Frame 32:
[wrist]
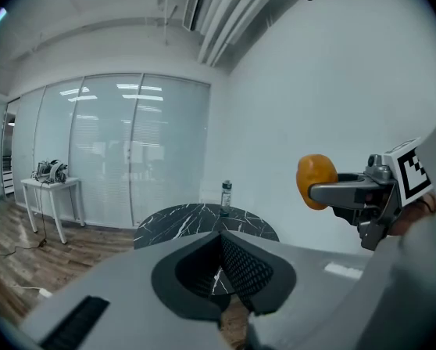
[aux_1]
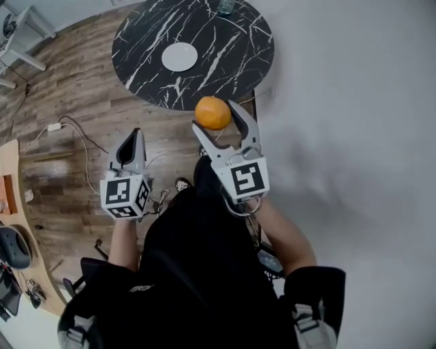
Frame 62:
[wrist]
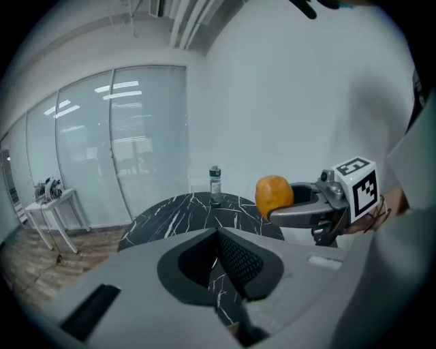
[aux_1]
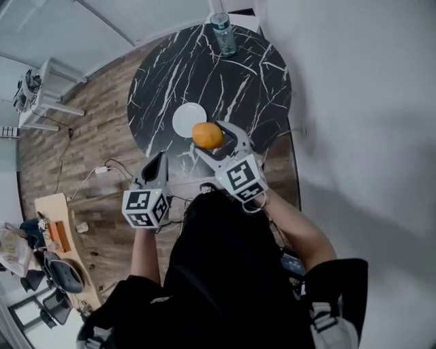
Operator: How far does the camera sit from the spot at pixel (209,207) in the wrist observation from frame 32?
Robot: 3.2 feet.
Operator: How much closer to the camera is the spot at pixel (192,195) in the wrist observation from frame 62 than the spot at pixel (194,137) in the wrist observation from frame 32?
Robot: 2.9 feet.
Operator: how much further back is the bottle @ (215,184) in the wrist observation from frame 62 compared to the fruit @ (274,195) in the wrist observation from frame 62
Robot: 1.5 feet.
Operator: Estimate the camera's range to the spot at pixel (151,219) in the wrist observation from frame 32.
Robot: 2.2 feet.
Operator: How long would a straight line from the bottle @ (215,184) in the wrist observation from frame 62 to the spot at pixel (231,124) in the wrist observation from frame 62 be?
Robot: 2.1 feet.
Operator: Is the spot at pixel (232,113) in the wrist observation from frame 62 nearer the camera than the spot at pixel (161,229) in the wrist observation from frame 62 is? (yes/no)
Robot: No.
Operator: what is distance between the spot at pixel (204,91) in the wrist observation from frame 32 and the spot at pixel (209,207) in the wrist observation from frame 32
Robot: 5.6 feet.
